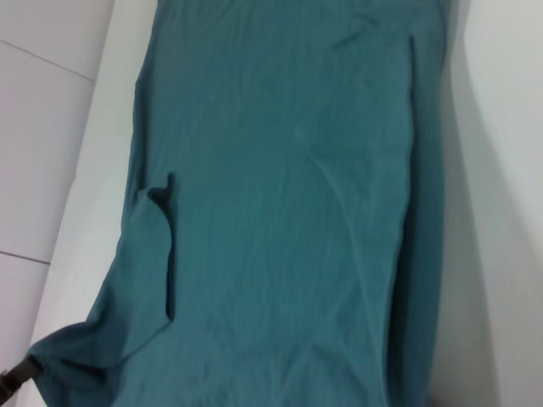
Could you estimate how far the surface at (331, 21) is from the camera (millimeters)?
Approximately 366mm.
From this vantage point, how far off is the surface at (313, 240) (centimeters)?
Looks like 31.1cm.
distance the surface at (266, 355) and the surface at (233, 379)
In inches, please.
About 1.5in.
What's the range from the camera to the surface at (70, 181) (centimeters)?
The camera is 98.2cm from the surface at (70, 181).
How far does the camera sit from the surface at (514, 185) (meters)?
Roughly 0.220m from the viewpoint.
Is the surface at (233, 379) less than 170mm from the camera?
No.
